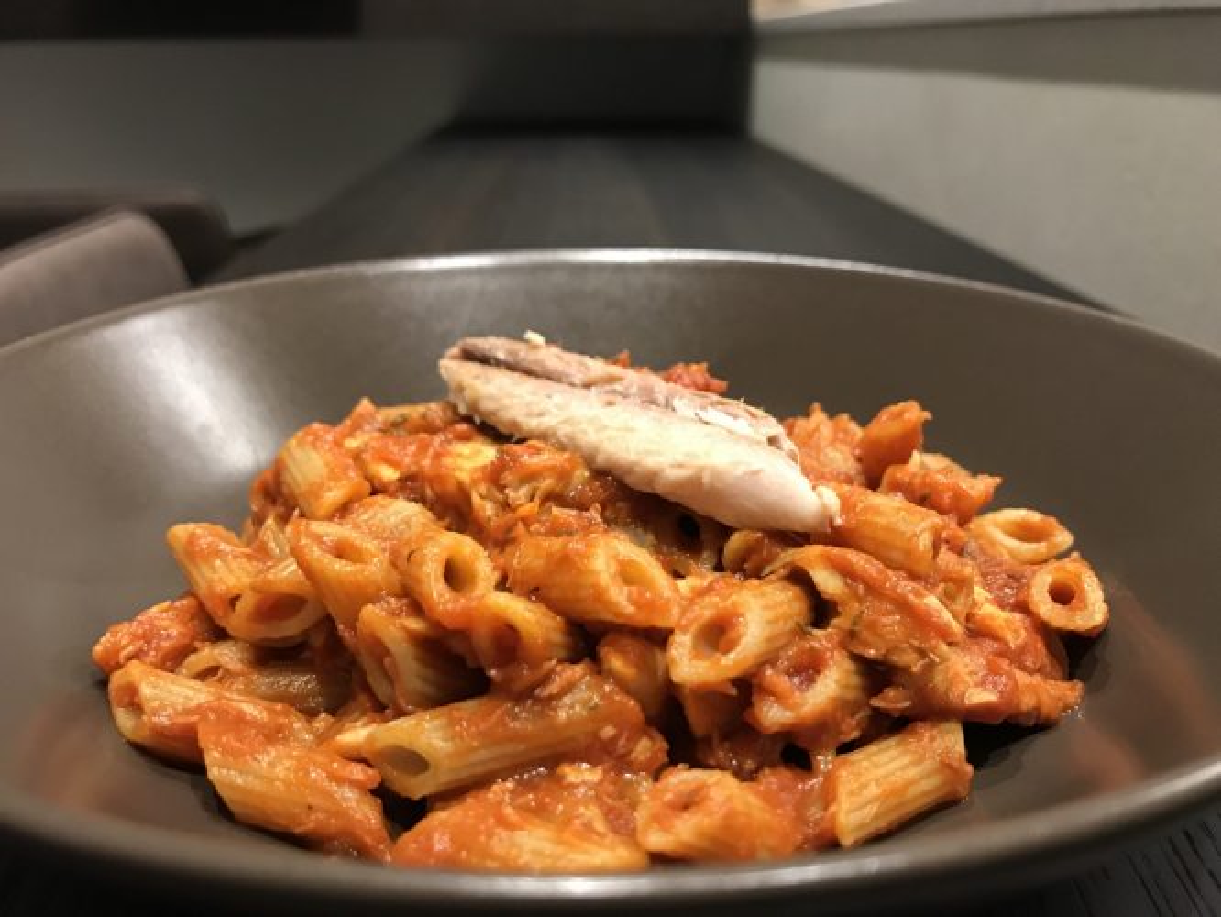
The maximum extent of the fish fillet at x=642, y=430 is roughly three inches.
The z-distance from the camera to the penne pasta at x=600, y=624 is ten inches.
